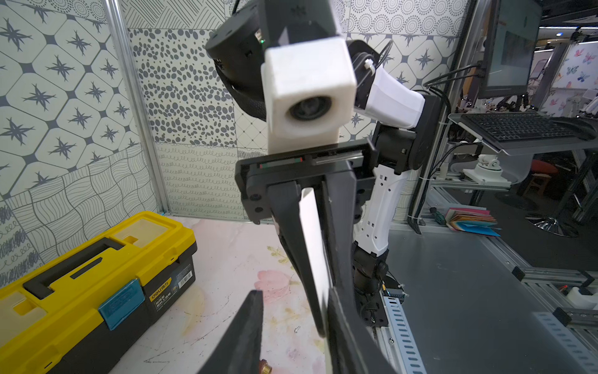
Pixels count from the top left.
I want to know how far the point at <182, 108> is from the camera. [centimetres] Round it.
74 centimetres

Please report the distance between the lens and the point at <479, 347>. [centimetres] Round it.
46 centimetres

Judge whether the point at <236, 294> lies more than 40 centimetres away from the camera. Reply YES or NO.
YES

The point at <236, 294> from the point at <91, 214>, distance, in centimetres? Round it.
48 centimetres

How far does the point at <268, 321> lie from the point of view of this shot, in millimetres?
500 millimetres

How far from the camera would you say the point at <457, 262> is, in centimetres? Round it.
67 centimetres

